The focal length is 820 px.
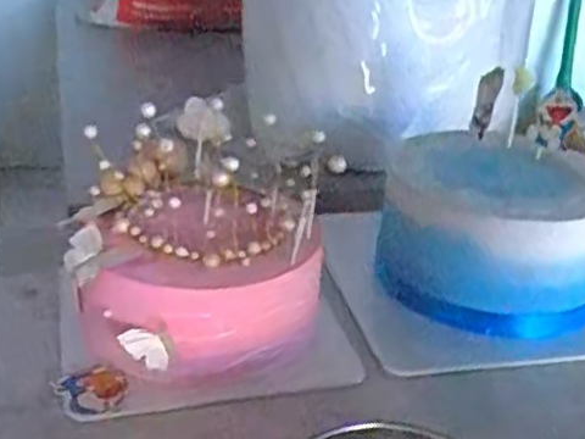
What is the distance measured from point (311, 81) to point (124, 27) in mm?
491

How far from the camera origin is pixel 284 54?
1102 millimetres

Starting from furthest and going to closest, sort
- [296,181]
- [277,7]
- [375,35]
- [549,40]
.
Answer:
1. [549,40]
2. [277,7]
3. [375,35]
4. [296,181]

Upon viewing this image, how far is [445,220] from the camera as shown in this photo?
0.708 metres

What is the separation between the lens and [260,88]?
44.87 inches

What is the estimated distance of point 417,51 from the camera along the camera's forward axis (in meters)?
0.912

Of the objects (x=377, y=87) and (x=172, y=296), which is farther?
(x=377, y=87)

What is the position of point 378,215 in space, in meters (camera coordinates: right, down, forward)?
(0.083, -0.004, 0.788)

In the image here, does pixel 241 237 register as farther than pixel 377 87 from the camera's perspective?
No

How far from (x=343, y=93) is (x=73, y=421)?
1.880 feet

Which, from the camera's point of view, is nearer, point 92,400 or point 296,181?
point 92,400

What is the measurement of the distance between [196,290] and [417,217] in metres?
0.256

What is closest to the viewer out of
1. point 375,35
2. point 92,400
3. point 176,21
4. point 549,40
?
point 92,400

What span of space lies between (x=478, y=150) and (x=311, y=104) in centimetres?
34.7

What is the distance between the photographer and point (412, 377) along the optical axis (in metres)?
0.589

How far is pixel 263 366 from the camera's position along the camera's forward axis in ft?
1.915

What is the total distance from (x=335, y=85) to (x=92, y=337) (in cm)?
54.6

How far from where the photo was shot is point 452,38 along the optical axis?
89.9 centimetres

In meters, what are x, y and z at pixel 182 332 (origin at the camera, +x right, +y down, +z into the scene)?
(-0.074, 0.076, 0.554)

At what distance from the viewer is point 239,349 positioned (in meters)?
0.567

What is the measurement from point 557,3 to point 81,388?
2175 millimetres

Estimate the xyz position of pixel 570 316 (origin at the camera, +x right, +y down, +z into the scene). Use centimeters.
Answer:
(22.8, 7.9, 66.1)

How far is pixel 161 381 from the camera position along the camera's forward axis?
1.828ft
